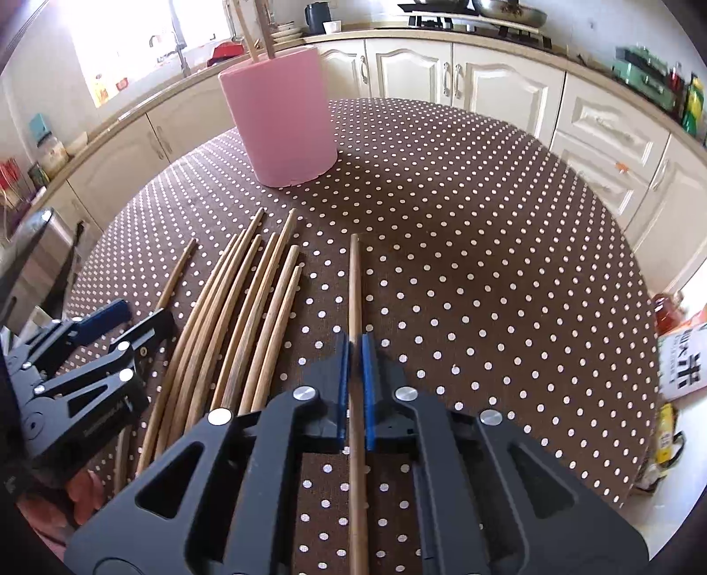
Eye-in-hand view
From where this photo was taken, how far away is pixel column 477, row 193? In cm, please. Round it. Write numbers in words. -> Nineteen centimetres.
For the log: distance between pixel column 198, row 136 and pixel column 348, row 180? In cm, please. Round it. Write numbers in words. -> One hundred fifteen centimetres.
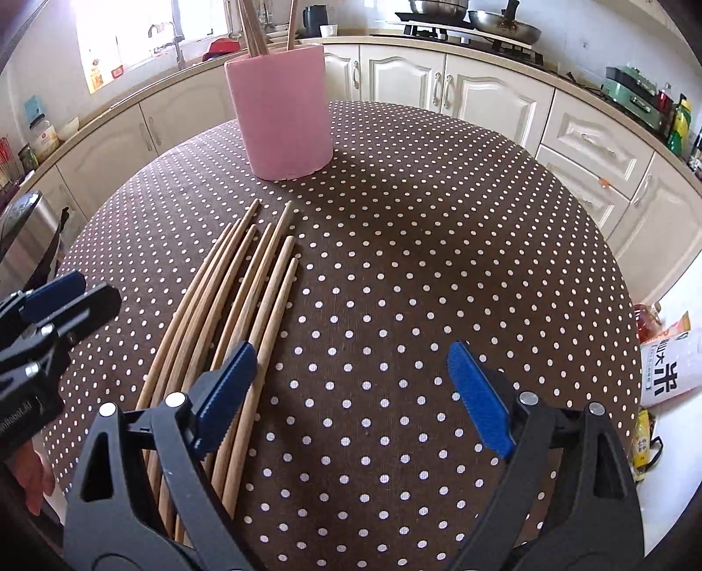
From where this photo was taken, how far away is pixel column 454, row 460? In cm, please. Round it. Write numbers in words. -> Nine centimetres.
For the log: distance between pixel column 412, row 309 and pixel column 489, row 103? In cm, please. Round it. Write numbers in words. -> Ninety-eight centimetres.
